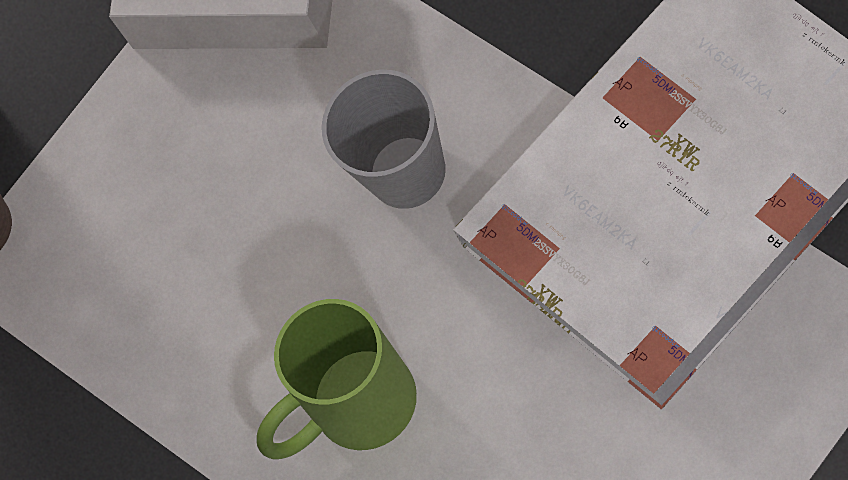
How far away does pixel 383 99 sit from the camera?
1873 millimetres

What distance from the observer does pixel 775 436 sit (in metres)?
1.793

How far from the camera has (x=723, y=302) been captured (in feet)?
5.895

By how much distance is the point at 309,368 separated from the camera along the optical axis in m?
1.842

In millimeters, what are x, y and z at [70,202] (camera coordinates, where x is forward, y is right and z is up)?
(1955, -231, 25)

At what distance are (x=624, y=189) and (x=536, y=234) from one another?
0.061 m

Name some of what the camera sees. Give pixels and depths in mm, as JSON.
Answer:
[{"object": "mug", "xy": [333, 368], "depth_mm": 1868}]

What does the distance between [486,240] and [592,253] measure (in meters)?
0.067

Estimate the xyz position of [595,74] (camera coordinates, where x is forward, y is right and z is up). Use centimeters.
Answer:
(187.0, 10.7, 10.4)

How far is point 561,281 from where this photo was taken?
5.986 ft

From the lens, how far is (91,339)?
191.6 centimetres

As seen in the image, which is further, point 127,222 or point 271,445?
point 127,222

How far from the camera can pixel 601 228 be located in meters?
1.831

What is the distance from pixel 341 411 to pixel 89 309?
0.229 m

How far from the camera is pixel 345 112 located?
1863 mm

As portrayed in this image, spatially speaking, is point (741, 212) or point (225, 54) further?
point (225, 54)

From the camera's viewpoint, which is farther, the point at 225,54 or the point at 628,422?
the point at 225,54

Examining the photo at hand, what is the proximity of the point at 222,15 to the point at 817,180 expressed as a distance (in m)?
0.399
